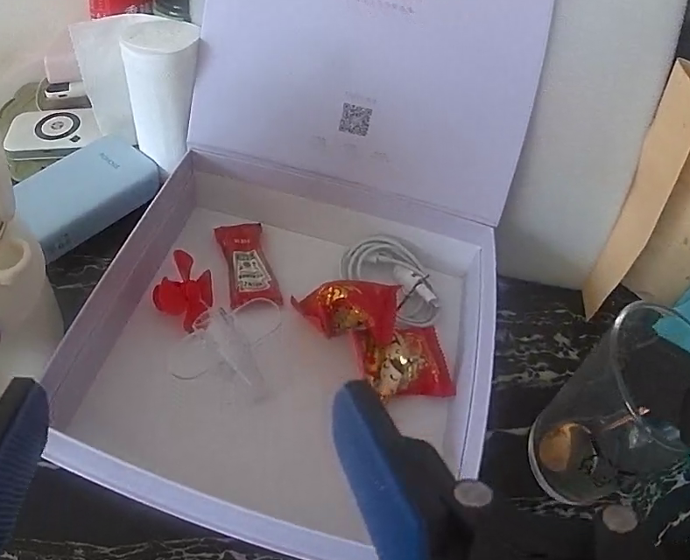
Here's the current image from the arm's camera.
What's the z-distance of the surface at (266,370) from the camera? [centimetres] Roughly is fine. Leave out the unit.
33
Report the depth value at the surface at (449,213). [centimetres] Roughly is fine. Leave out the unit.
36
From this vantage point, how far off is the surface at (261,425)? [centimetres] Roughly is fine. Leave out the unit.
30
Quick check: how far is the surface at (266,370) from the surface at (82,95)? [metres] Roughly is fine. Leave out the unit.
0.31
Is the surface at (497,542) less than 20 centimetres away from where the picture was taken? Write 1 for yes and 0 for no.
1
